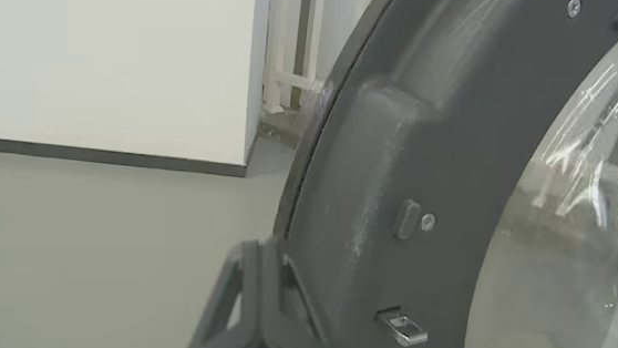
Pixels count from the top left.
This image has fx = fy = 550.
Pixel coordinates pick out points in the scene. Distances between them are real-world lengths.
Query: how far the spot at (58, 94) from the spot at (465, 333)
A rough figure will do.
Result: Estimated: 154 cm.
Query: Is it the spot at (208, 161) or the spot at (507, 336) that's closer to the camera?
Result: The spot at (507, 336) is in front.
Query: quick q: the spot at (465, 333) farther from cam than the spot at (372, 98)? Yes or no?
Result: yes
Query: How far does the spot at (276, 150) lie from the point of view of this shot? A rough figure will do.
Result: The camera is 184 cm from the spot at (276, 150).
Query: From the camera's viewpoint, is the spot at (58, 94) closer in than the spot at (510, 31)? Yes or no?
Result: no
